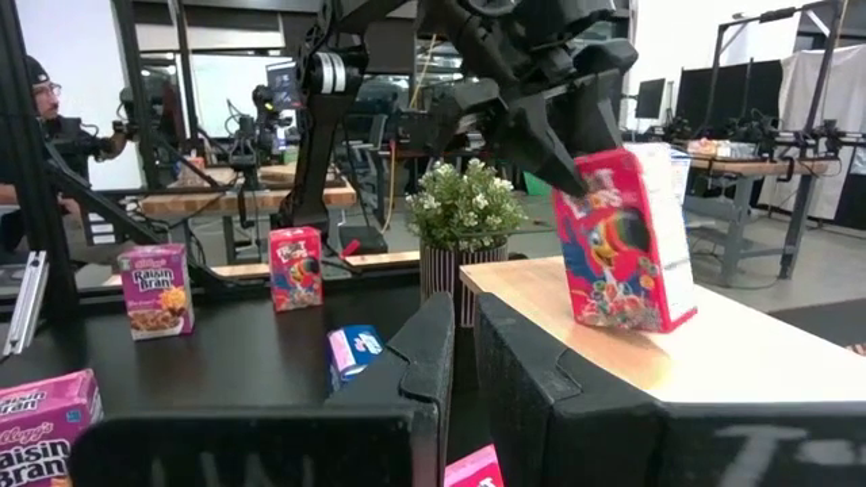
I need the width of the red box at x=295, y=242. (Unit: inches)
roughly 2.9 inches
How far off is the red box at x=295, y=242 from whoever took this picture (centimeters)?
roughly 68.2 centimeters
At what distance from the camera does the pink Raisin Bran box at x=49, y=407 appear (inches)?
roughly 10.6 inches
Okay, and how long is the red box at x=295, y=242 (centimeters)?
roughly 12.6 centimeters
